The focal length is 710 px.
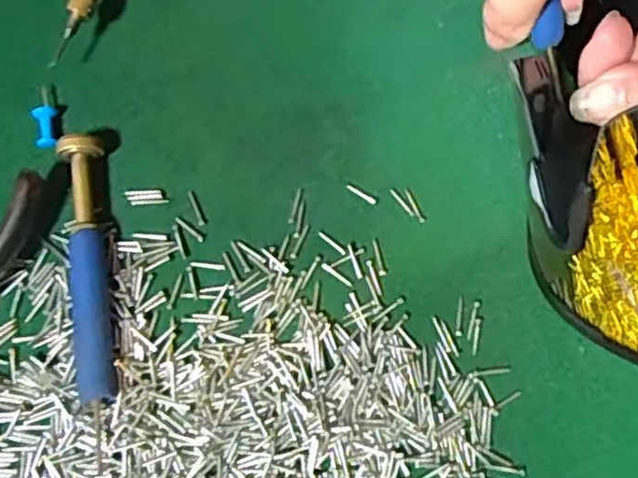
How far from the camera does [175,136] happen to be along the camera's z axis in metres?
0.245

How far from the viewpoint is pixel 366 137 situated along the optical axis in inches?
9.50

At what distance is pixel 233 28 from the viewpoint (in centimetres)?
25.2

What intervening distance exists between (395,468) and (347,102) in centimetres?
12.2

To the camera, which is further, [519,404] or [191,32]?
[191,32]

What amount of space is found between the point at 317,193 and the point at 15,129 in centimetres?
10.8

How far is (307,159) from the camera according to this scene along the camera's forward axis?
9.52 inches

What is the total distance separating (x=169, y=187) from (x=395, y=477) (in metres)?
0.121

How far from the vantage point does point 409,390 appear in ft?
0.734

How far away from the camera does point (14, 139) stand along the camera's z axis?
24.7cm

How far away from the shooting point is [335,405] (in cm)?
22.2

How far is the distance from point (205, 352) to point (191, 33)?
4.42 inches

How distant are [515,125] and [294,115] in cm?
7.6

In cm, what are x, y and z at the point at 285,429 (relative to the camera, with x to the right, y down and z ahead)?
(-1.1, 6.0, 22.2)

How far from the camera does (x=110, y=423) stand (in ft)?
0.735

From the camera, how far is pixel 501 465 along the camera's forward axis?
0.720 ft

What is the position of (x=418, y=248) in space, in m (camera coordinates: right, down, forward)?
(0.033, 0.003, 0.234)

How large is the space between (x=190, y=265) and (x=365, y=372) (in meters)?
0.068

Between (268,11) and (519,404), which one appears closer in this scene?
(519,404)

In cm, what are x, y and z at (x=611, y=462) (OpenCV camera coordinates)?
(9.2, 7.0, 21.9)

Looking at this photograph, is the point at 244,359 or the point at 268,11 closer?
the point at 244,359
